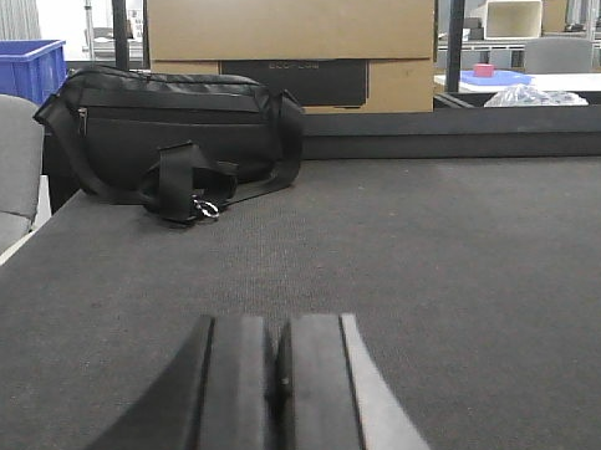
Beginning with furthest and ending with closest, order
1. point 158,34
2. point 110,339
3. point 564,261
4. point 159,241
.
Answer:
point 158,34
point 159,241
point 564,261
point 110,339

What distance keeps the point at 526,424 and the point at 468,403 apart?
0.034 metres

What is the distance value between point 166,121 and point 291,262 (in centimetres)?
30.1

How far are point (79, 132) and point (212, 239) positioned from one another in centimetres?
25.3

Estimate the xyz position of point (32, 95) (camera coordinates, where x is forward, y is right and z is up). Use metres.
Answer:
(1.361, -0.609, 0.296)

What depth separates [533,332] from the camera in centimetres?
47.4

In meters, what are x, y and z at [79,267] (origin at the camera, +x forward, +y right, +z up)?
(0.590, -0.214, -0.041)

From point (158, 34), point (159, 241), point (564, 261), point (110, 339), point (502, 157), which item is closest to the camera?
point (110, 339)

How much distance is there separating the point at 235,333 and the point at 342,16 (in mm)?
883

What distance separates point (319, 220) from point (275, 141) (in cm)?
16.9

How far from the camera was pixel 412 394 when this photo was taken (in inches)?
15.98

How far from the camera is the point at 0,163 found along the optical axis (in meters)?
1.096

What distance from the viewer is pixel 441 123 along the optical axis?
0.951 metres

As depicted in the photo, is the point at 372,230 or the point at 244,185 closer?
the point at 372,230

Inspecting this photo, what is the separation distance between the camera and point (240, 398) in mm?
86

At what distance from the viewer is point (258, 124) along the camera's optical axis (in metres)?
0.812

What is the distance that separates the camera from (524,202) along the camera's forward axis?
76.5 cm

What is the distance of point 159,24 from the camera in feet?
2.917

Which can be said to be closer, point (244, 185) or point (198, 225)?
point (198, 225)

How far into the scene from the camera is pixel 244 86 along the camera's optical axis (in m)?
0.828

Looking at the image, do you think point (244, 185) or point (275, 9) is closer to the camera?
point (244, 185)

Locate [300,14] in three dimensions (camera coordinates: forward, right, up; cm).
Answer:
(90.6, 0.0, 31.6)

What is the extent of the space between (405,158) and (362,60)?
167 millimetres
